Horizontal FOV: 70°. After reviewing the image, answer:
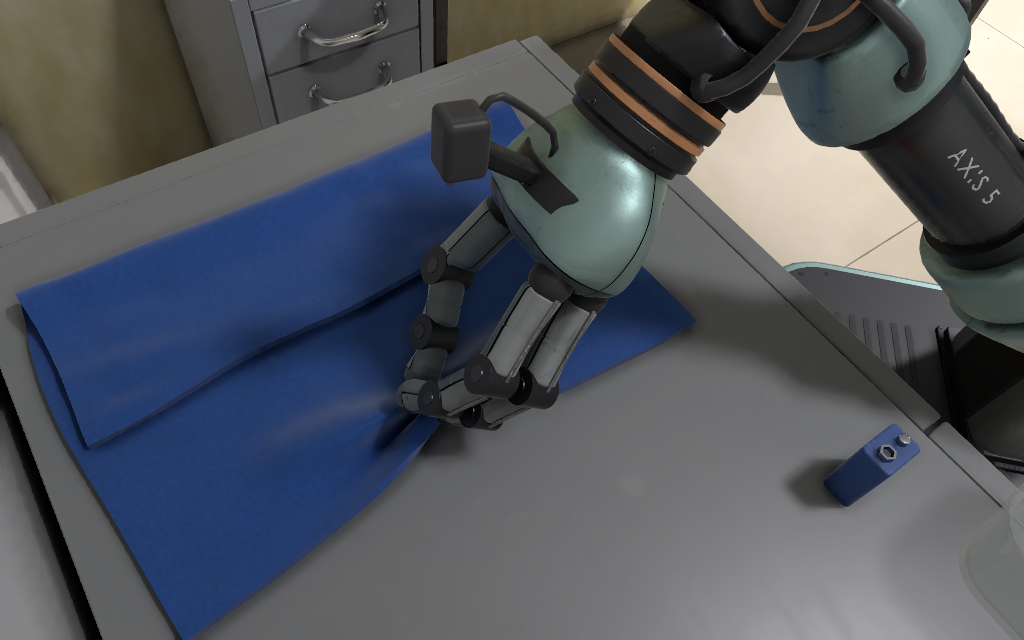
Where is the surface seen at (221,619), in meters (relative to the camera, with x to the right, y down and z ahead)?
(-0.129, 0.133, 0.324)

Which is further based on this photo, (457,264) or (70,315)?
(70,315)

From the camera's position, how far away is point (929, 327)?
3.762 ft

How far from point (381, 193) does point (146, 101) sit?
109.9 centimetres

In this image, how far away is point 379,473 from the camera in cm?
35.6

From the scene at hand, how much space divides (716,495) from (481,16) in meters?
1.508

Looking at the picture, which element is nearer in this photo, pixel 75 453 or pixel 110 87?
pixel 75 453

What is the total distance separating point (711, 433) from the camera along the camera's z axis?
15.56 inches

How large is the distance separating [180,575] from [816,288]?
1.071m

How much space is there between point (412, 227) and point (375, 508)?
173 mm

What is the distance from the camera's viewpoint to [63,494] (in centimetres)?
34.8

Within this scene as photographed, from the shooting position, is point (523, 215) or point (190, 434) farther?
point (190, 434)

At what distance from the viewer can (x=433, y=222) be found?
44.8cm

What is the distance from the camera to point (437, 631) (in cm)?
32.8

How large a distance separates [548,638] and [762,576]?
0.360ft

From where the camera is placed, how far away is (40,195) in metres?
1.218

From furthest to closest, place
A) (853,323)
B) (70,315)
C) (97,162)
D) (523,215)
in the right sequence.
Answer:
(97,162) > (853,323) > (70,315) > (523,215)

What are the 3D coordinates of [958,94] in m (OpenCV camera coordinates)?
(0.177, -0.089, 0.289)

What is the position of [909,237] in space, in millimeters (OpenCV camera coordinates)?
(871, -181, 1599)

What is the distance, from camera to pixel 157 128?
4.540ft

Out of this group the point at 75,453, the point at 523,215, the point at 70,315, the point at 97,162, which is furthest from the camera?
the point at 97,162

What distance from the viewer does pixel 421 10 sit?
3.385ft

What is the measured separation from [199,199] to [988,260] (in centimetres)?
43.2
